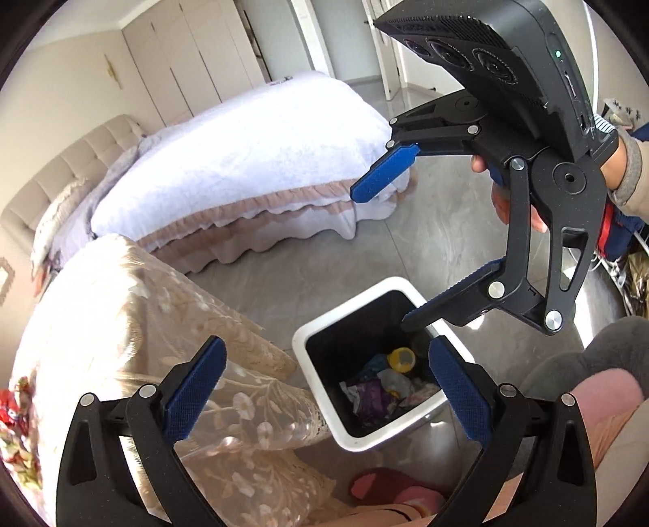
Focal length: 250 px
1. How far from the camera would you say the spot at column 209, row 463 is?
10.9 cm
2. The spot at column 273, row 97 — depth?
85.7 cm
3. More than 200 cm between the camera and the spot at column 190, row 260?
No
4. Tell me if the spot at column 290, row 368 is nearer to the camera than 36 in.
Yes
